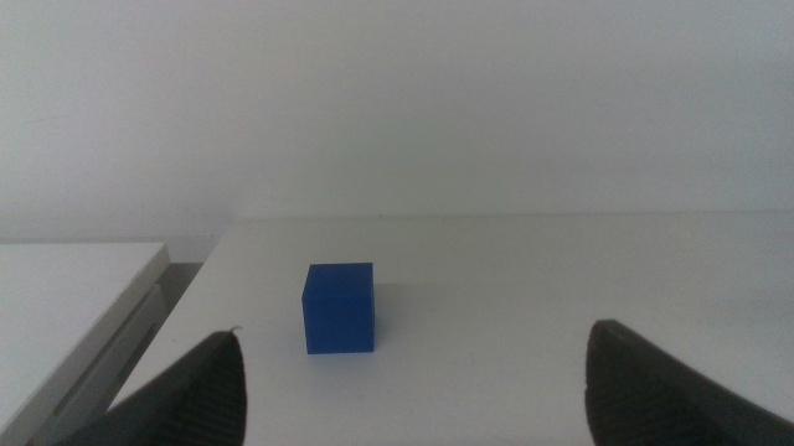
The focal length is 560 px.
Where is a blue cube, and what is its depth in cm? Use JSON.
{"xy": [338, 299], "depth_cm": 40.3}
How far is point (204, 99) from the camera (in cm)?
59.3
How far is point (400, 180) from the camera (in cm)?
62.8
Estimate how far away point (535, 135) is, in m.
0.605
